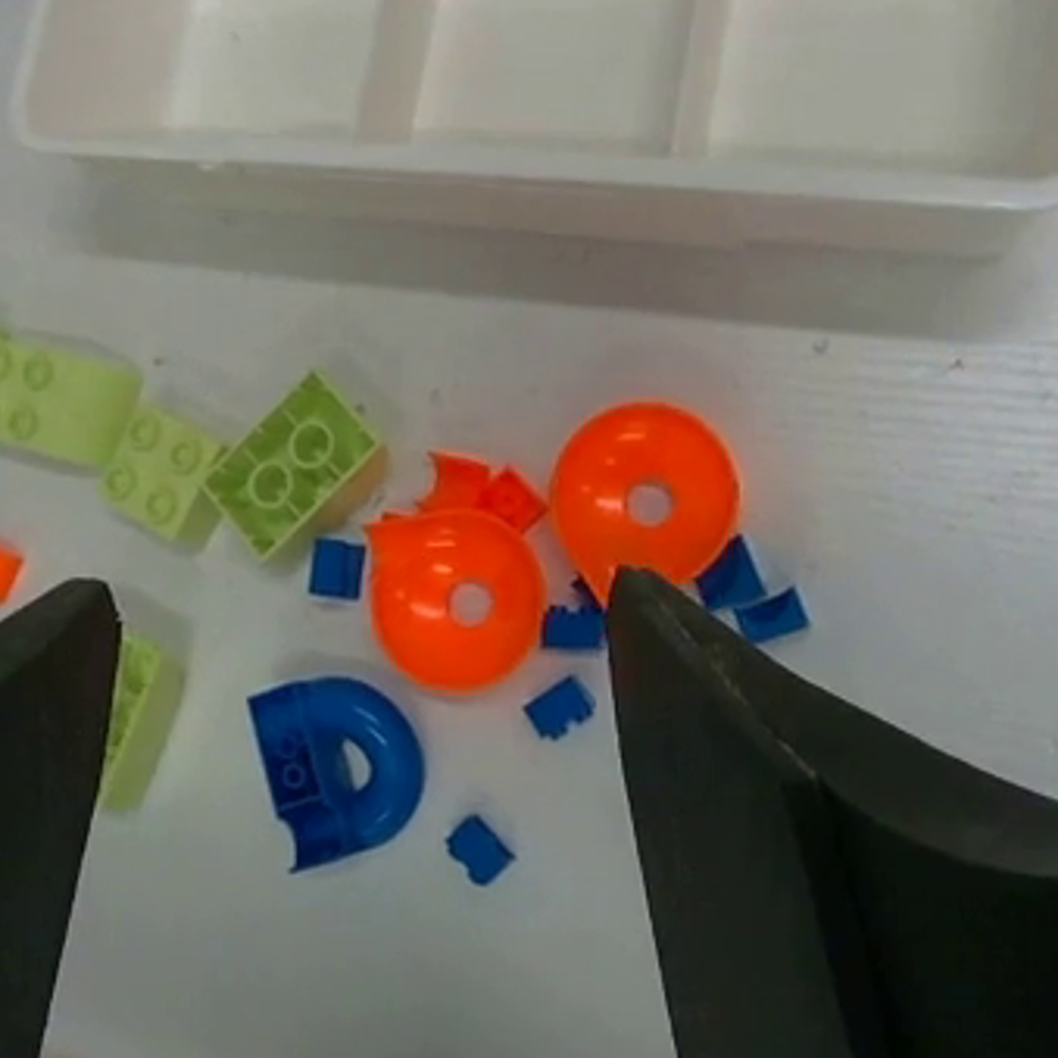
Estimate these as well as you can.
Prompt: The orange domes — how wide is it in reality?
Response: That'd be about 46 millimeters.

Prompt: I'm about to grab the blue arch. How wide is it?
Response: I'd estimate 42 millimeters.

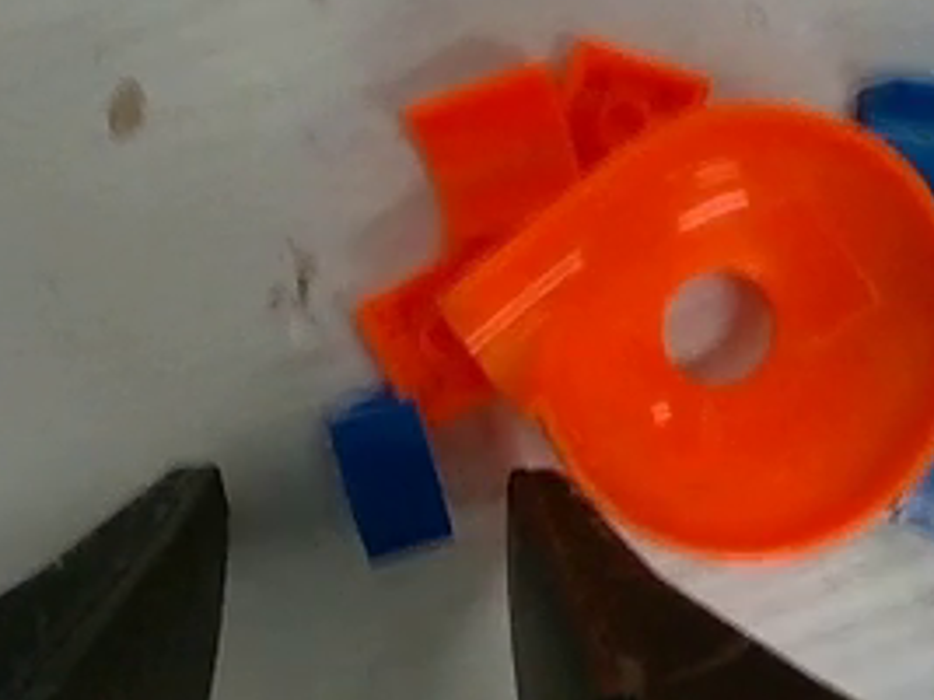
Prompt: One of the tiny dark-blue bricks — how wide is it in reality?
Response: That'd be about 10 millimeters.

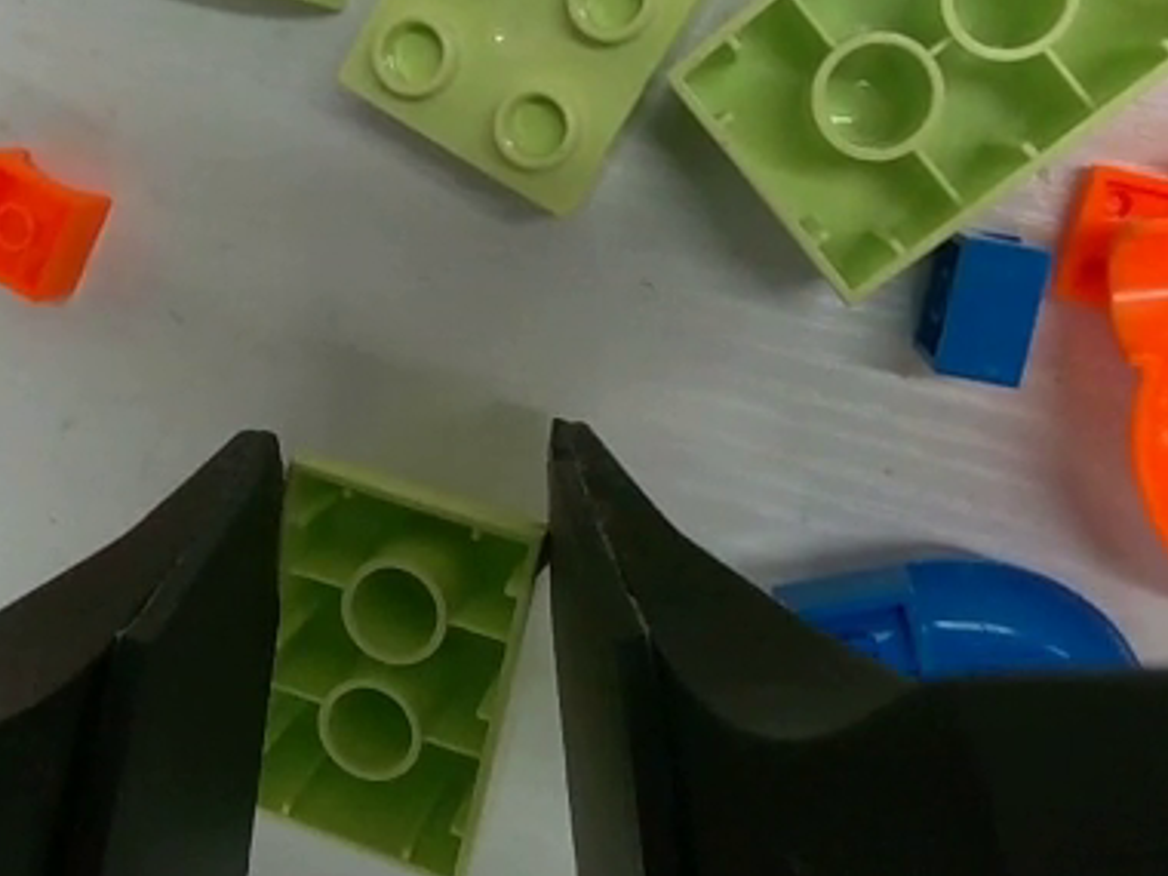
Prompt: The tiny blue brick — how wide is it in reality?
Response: That'd be about 13 millimeters.

